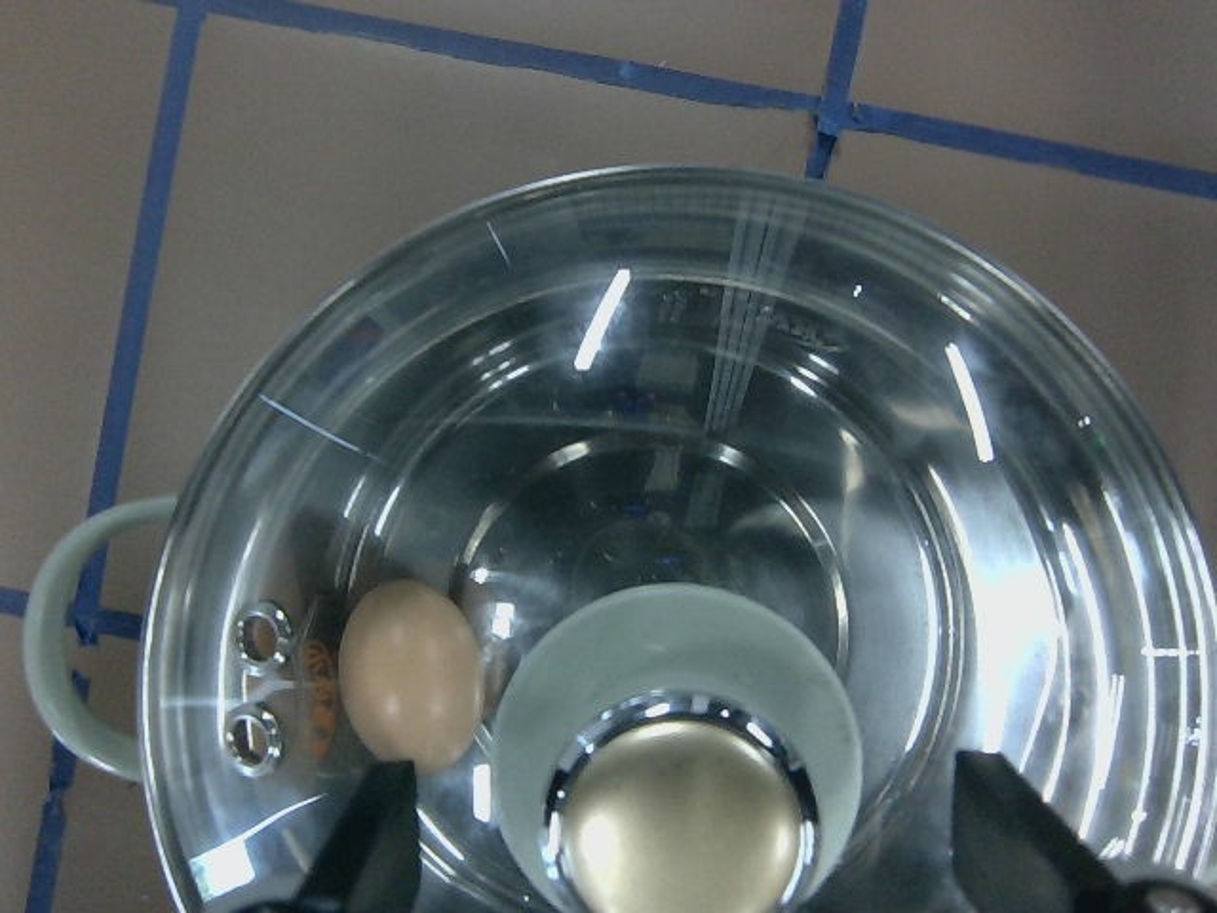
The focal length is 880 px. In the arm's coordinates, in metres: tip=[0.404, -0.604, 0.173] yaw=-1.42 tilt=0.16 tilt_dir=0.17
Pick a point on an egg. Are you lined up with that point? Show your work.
Egg: at (407, 655)
Going straight down, the gripper lands at: (677, 774)
Gap right in the picture ≈ -0.073 m
Gap up in the picture ≈ 0.006 m
Picture right, in the arm's axes = (cos(yaw), sin(yaw)) = (cos(-1.42), sin(-1.42)) = (0.150, -0.989)
Picture up, in the arm's axes = (-sin(yaw), cos(yaw)) = (0.989, 0.150)
Move = gap right × picture right + gap up × picture up = -0.073 × (0.150, -0.989) + 0.006 × (0.989, 0.150) = (-0.005, 0.073) m
Goal = tip + move = (0.404, -0.604) + (-0.005, 0.073) = (0.399, -0.531) m
Length of the move = √((-0.005)² + 0.073²) = 0.073 m
Lined up (within 0.02 m)? 0.073 ≥ 0.02, so no
